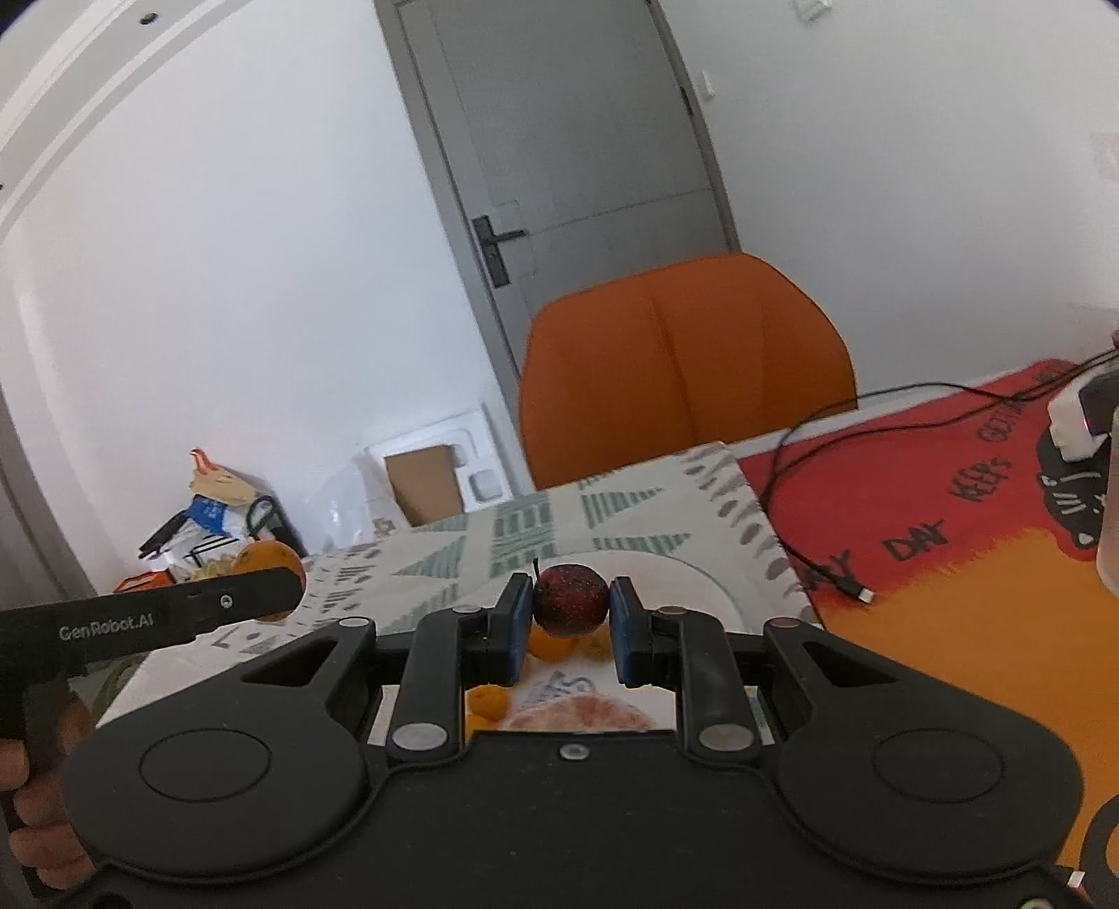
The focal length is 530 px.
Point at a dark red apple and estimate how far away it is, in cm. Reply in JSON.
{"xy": [573, 598], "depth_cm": 12.5}
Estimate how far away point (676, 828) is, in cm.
4.2
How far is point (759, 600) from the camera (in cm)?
28.6
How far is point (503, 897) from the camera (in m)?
0.034
